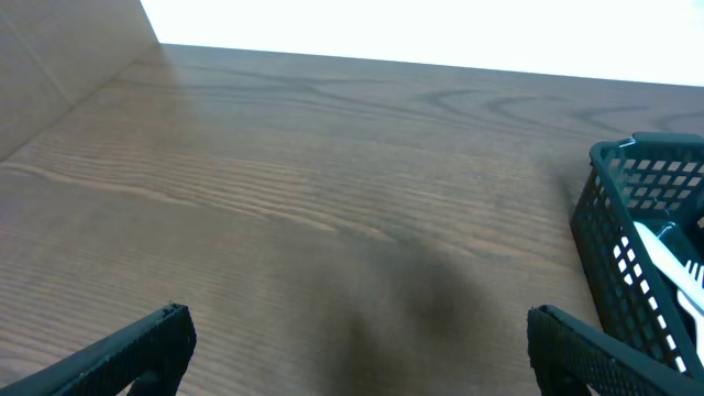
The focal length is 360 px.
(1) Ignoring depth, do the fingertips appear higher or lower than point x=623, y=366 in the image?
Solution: higher
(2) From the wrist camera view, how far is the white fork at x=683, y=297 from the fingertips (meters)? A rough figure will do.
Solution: 0.33
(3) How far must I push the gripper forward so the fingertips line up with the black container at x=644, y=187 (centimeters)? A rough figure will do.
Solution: 22
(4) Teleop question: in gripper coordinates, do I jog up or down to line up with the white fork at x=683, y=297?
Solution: down
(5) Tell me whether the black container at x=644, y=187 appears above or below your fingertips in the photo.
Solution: above
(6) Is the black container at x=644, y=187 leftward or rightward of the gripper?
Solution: right
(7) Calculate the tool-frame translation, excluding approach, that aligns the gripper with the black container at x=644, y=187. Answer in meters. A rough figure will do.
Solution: 0.26 right, 0.06 down
